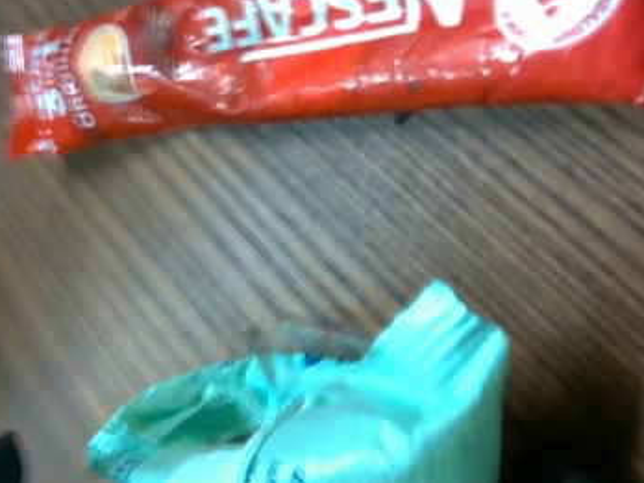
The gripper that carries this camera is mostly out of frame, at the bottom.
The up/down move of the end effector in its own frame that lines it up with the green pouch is 0.6 in up.
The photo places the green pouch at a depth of 3.0 in.
